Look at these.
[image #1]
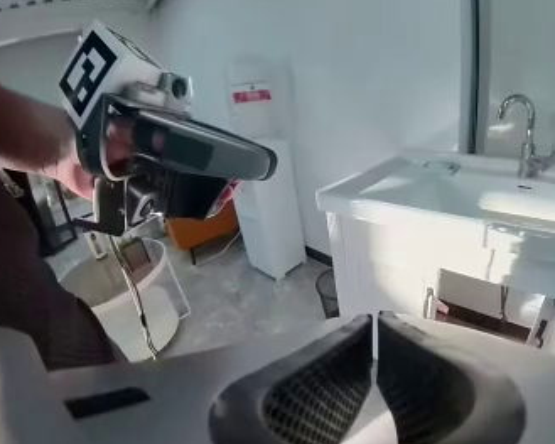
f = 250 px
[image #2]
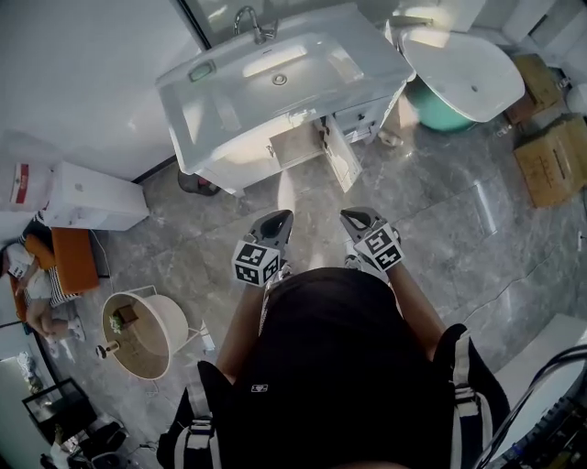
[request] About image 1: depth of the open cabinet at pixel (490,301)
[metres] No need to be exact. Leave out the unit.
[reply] 0.79
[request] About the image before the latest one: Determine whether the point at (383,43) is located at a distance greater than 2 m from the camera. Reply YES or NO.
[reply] NO
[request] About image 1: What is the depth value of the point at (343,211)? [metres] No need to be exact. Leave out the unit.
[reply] 0.62
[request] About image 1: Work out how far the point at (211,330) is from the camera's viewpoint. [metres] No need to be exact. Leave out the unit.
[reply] 1.41
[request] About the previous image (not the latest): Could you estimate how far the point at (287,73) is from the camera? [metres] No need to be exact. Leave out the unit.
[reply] 1.27
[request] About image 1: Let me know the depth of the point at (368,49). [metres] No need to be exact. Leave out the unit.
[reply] 0.83
